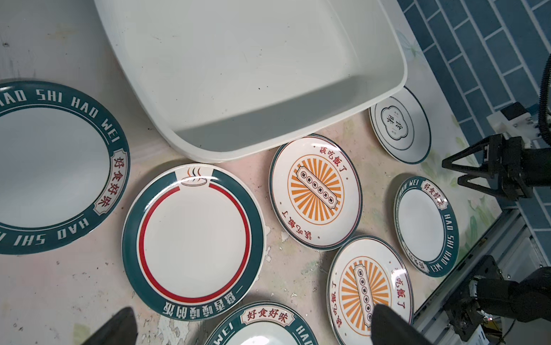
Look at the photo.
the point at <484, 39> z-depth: 64.9 centimeters
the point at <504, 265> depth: 61.0 centimeters
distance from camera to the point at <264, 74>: 42.0 centimeters
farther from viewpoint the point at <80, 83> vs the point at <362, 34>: the point at <362, 34>
